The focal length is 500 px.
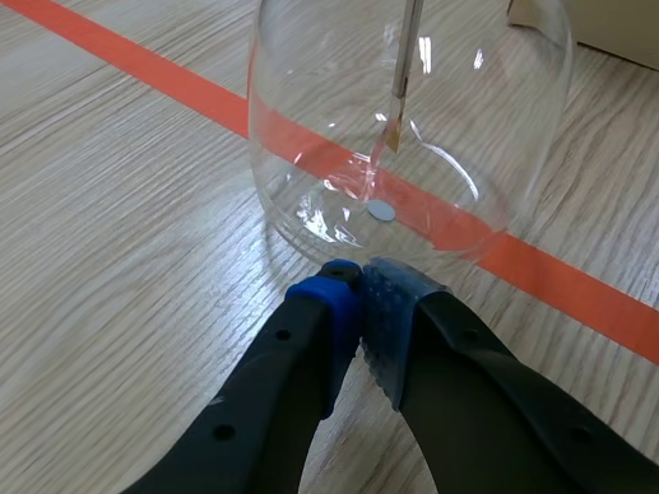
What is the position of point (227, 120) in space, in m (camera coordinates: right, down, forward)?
(-0.045, -0.056, 0.221)

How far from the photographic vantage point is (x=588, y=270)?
6.90 inches

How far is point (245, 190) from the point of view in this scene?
0.20 metres

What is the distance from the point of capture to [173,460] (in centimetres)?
7.7

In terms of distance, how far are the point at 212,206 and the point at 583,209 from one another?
142 millimetres

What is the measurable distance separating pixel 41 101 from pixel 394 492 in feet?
0.73

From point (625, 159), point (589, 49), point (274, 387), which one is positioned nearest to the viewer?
point (274, 387)

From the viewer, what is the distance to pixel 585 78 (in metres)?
0.25

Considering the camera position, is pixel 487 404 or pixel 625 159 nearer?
pixel 487 404

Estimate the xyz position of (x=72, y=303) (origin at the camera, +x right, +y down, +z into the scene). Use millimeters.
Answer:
(-85, 19, 163)

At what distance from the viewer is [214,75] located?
241mm

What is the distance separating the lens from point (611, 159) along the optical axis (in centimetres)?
21.1

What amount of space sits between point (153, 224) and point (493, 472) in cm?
14.1

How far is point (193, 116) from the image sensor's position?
222 mm

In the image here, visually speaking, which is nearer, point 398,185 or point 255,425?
point 255,425

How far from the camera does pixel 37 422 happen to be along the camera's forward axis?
0.14 metres

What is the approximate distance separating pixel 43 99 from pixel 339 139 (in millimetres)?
137
